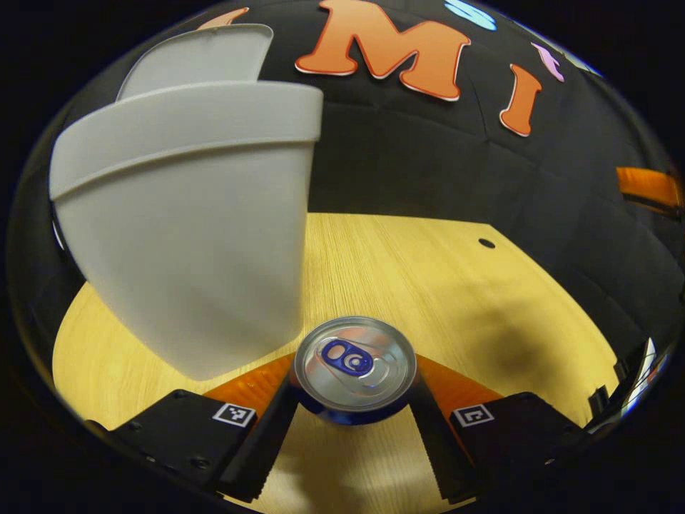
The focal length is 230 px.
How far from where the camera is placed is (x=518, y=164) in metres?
0.52

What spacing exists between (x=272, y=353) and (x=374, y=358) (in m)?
0.20

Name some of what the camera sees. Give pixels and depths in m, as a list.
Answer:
- pop can [354,368]: 0.102 m
- open-lidded bin [186,235]: 0.124 m

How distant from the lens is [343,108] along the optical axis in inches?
15.44

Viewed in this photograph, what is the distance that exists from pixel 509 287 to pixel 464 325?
210mm

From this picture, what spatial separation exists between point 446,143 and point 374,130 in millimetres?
195

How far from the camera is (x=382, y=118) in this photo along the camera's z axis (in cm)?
41.9

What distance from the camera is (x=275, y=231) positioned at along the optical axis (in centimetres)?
17.7

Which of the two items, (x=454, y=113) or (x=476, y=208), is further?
(x=476, y=208)

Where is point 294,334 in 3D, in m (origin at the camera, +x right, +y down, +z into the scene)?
(-0.062, 0.112, 0.273)

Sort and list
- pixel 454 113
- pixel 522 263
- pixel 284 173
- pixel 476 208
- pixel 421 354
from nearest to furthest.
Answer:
1. pixel 284 173
2. pixel 421 354
3. pixel 454 113
4. pixel 522 263
5. pixel 476 208

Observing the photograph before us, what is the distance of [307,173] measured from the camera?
0.570 ft

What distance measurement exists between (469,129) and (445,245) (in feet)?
1.21

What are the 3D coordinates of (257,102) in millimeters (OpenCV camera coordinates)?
(-53, -107, 102)

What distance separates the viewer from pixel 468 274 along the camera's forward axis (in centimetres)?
44.9

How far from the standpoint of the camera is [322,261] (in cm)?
44.4

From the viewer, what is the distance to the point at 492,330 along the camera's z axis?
0.32 meters
